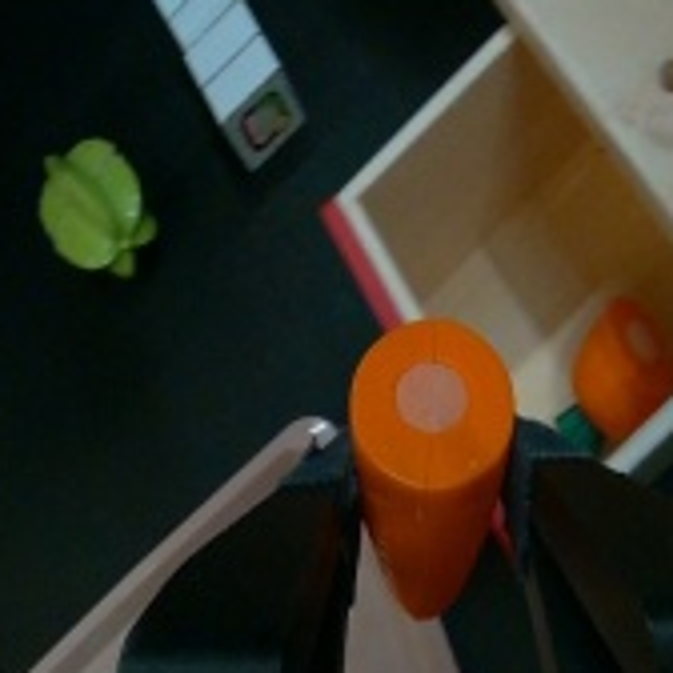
the drawer at (490, 286) depth (from camera) = 11 inches
the small white block at (234, 54) depth (from camera) = 13 inches
the surface at (434, 290) depth (from camera) = 11 inches
the surface at (122, 538) depth (from camera) = 12 inches
